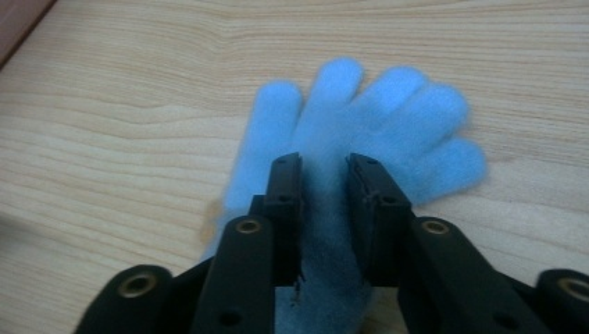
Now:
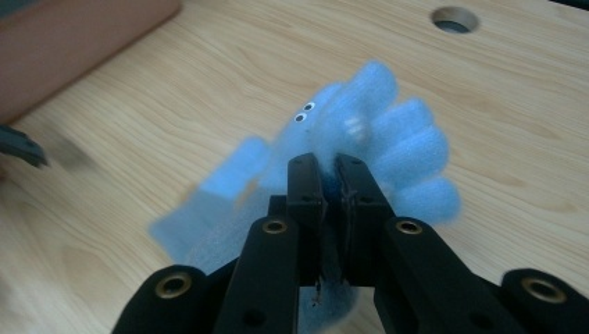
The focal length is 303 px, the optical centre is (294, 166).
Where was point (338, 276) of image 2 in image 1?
on the gripper
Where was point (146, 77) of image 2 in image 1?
[67, 71]
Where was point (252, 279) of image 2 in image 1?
on the gripper
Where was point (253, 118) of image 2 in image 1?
[258, 65]
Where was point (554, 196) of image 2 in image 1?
out of view
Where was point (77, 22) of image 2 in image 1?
out of view
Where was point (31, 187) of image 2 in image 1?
out of view
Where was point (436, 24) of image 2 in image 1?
out of view
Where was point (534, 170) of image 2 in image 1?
out of view
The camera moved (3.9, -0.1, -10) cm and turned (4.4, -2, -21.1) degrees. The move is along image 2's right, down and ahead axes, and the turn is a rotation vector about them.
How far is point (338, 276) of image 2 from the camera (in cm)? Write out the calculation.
In image 1: it moves with the camera, so can't triangulate
Depth ≈ 8.9 cm
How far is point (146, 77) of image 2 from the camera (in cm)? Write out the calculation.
In image 1: (67, 71)
Lens distortion: small
With the camera's turn undone = (67, 71) rotated by (-4.4, 2, 21.1) degrees = (132, 28)
Disparity in y = 28 - 77 = -49 px
Pixels from centre = 28 - 166 = -138 px
Depth = (focal length * move down - pixels from centre * move ahead) / disparity = (303 * (-0.1) - (-138) * (-10)) / (-49) = (-30.3 - 1380) / (-49) = -1410.3 / (-49) = 28.8 cm
